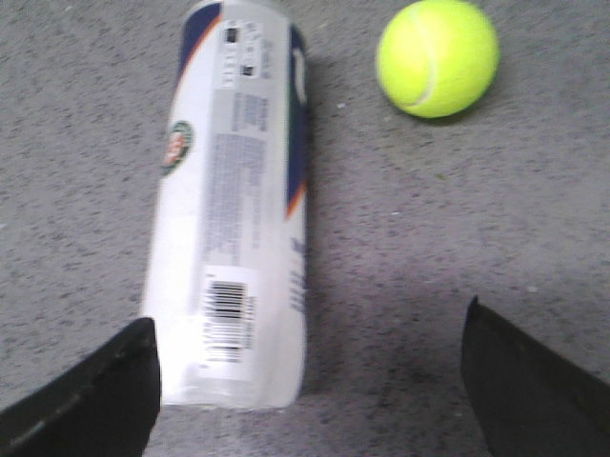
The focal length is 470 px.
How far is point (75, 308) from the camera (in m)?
0.258
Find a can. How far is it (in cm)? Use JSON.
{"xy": [232, 209], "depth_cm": 19.4}
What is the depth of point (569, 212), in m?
0.254
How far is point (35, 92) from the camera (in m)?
0.325
